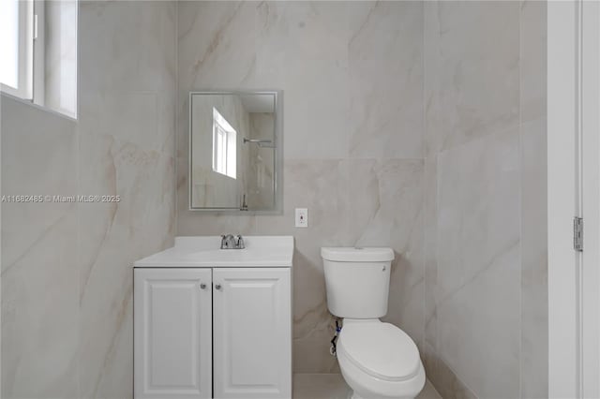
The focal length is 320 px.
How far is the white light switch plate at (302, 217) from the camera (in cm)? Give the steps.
Edges: (301, 208), (301, 227)
True size ~ 11.8 cm
Size in the image = 227 - 208 = 19 px
Depth = focal length * true size / size in the image = 320 * 11.8 / 19 = 198.7 cm
